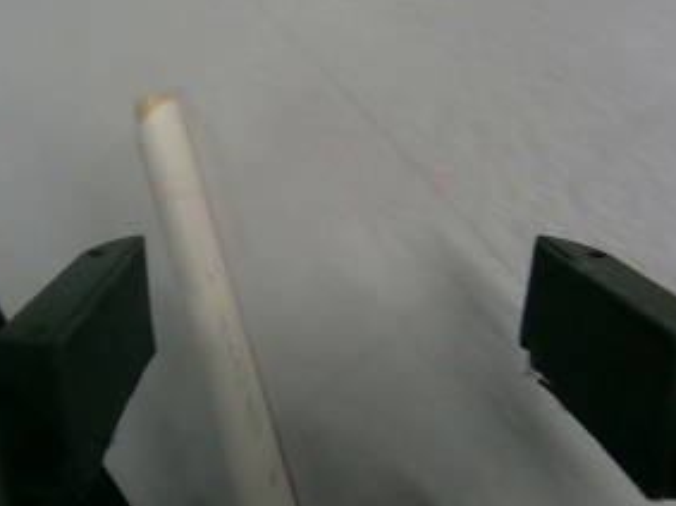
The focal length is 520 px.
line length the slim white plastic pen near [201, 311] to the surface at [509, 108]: 9.3 cm
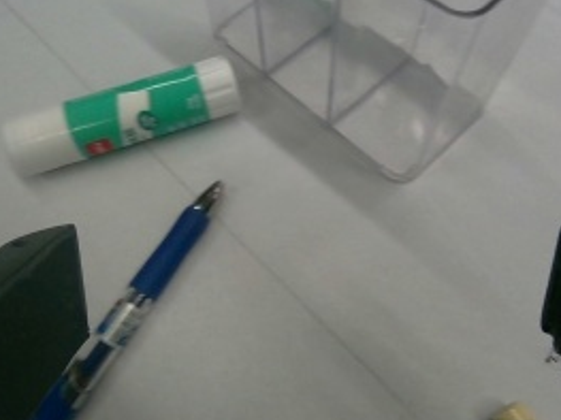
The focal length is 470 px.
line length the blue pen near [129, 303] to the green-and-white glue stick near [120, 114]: 7.7 cm
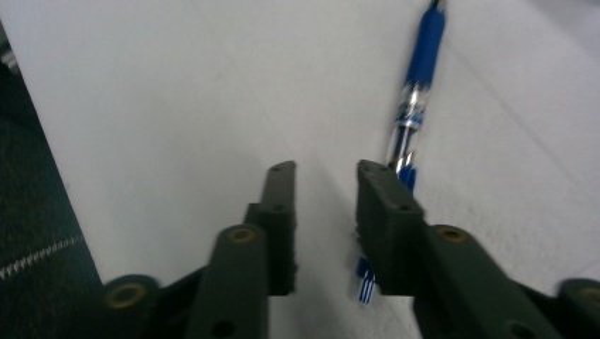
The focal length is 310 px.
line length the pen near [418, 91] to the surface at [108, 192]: 16.0 cm
